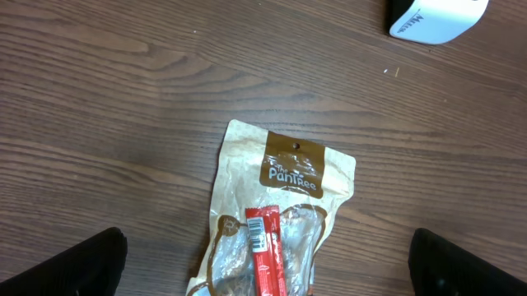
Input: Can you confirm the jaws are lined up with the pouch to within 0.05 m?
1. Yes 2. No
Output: 2. No
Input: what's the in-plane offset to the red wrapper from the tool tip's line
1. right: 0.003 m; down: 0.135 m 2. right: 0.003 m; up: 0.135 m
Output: 1. right: 0.003 m; down: 0.135 m
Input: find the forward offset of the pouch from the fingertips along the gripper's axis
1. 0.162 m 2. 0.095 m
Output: 1. 0.162 m
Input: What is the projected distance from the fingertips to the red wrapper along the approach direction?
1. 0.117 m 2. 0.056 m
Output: 1. 0.117 m
